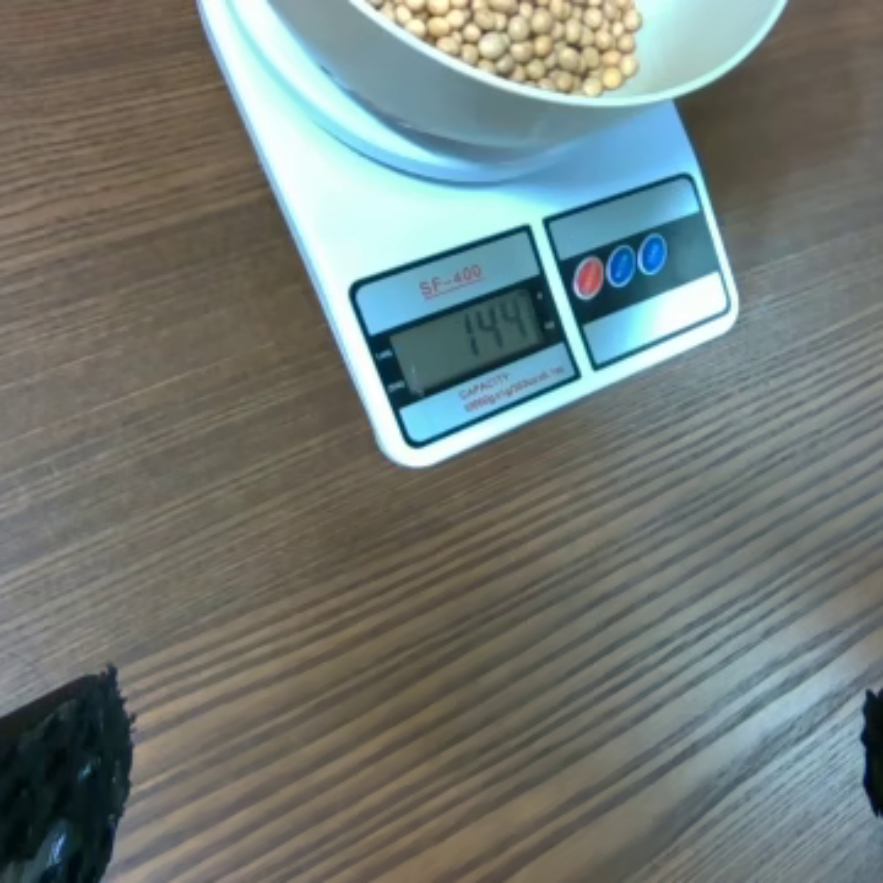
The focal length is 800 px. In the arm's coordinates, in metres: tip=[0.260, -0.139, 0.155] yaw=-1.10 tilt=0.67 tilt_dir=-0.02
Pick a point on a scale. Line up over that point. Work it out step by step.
Scale: at (523, 273)
Where the gripper would land: (326, 612)
Gap right in the image ≈ 0.058 m
Gap up in the image ≈ 0.112 m
Image right, in the arm's axes = (cos(yaw), sin(yaw)) = (cos(-1.10), sin(-1.10)) = (0.454, -0.891)
Image up, in the arm's axes = (-sin(yaw), cos(yaw)) = (0.891, 0.454)
Move = gap right · image right + gap up · image up = 0.058 · (0.454, -0.891) + 0.112 · (0.891, 0.454) = (0.126, -0.001) m
Target = tip + move = (0.260, -0.139) + (0.126, -0.001) = (0.386, -0.140) m
Length of the move = √(0.126² + (-0.001)²) = 0.126 m
Lined up before moving (within 0.02 m)? 0.126 ≥ 0.02, so no
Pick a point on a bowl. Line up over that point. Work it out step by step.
Bowl: at (425, 89)
Where the gripper would land: (326, 612)
Gap right in the image ≈ 0.007 m
Gap up in the image ≈ 0.130 m
Image right, in the arm's axes = (cos(yaw), sin(yaw)) = (cos(-1.10), sin(-1.10)) = (0.454, -0.891)
Image up, in the arm's axes = (-sin(yaw), cos(yaw)) = (0.891, 0.454)
Move = gap right · image right + gap up · image up = 0.007 · (0.454, -0.891) + 0.130 · (0.891, 0.454) = (0.119, 0.053) m
Target = tip + move = (0.260, -0.139) + (0.119, 0.053) = (0.379, -0.086) m
Length of the move = √(0.119² + 0.053²) = 0.130 m
Lined up before moving (within 0.02 m)? 0.130 ≥ 0.02, so no
